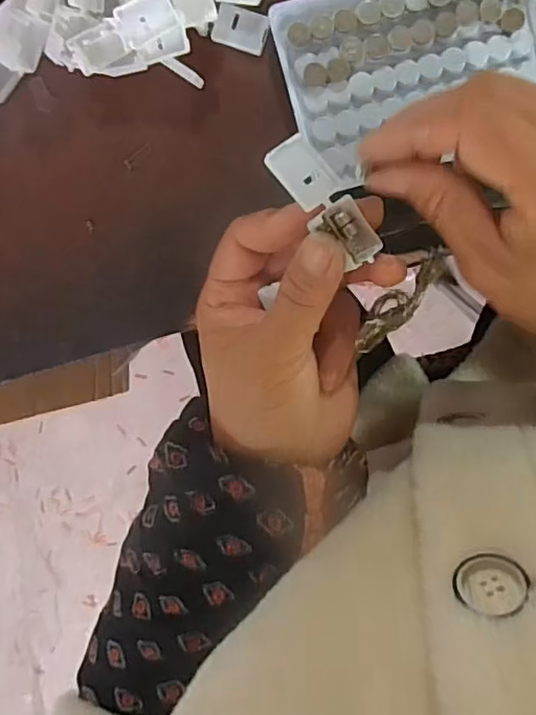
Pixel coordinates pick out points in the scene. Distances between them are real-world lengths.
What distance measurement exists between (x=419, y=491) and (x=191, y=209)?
0.175m

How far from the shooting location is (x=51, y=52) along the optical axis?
0.274 metres

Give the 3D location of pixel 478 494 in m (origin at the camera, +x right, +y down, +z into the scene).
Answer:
(0.082, 0.051, 0.234)

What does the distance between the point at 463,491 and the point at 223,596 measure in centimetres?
11.8

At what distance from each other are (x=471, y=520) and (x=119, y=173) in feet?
0.759

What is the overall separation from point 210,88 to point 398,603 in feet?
0.806

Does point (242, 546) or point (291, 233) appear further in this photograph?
point (242, 546)

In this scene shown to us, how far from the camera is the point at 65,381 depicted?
84.1 cm

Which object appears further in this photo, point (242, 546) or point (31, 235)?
point (31, 235)

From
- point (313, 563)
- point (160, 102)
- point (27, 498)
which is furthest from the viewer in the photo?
point (27, 498)

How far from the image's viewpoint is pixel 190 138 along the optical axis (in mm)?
297

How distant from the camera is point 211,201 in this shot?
0.999 ft

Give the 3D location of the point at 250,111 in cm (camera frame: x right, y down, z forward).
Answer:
(-0.9, -12.8, 29.3)

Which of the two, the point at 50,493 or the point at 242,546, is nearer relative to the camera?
the point at 242,546

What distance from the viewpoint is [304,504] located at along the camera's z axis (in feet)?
0.856

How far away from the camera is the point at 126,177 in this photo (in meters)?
0.304

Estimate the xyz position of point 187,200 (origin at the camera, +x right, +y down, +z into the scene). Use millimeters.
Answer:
(-41, -83, 305)

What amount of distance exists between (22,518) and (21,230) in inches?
37.47

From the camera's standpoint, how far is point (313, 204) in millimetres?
221

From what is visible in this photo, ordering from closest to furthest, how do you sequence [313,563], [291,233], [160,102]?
[291,233] → [313,563] → [160,102]

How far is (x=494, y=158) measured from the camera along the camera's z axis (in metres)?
0.175

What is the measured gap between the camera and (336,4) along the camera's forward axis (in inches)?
10.46

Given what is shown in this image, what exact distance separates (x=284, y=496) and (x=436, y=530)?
0.207 feet
